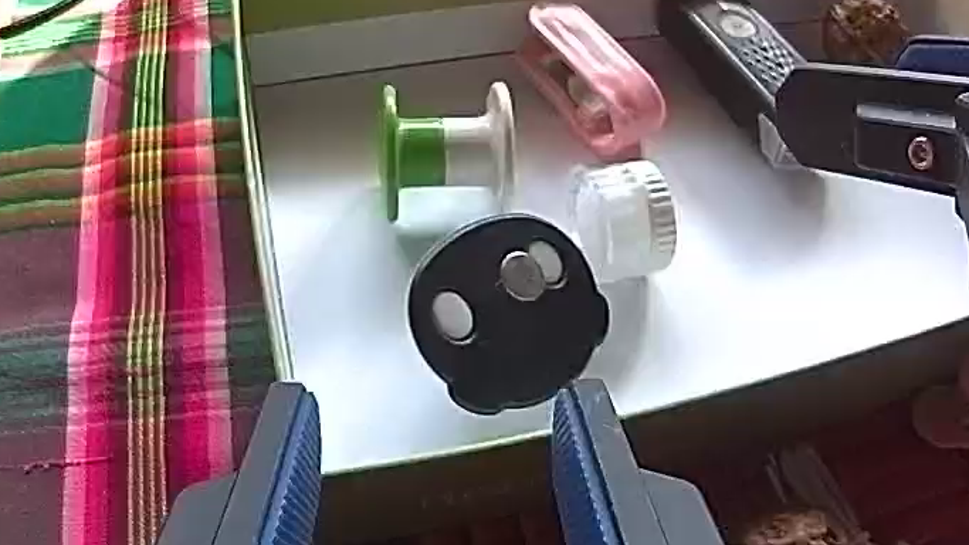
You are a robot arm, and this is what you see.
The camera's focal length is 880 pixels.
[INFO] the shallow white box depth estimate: 21 cm
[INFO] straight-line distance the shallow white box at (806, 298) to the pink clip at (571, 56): 9 cm
